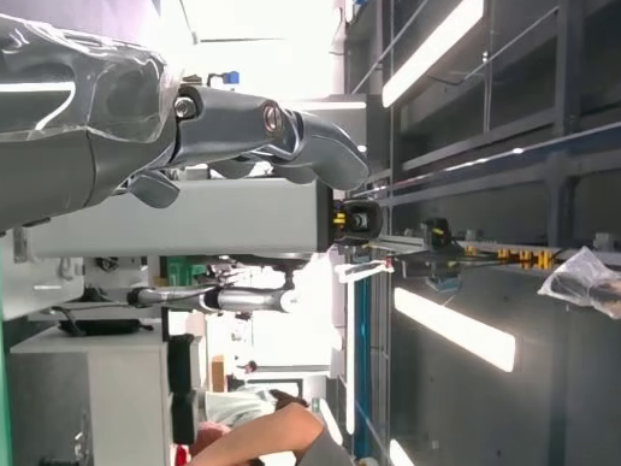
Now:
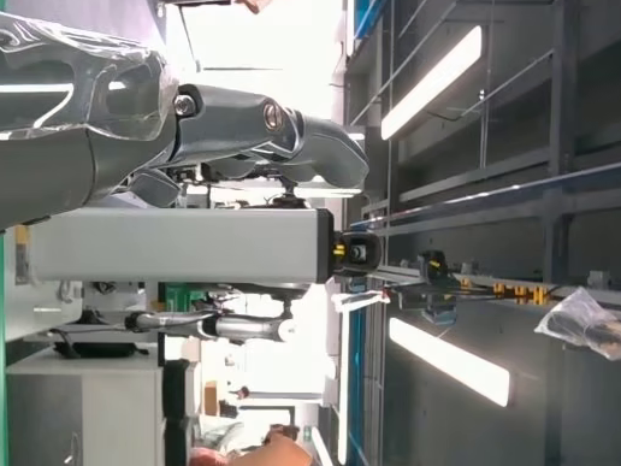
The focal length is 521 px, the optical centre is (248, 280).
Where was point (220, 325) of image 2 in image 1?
[222, 298]
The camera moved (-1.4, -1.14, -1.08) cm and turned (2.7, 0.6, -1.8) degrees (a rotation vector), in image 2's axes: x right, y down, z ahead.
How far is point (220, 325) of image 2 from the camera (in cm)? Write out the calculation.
Match in image 1: (222, 298)
Lens distortion: small
With the camera's turn undone = (222, 298) rotated by (-2.7, -0.6, 1.8) degrees = (216, 322)
Disparity in x = 216 - 220 = -4 px, too small to triangulate
Depth by eye ≈ 184.6 cm
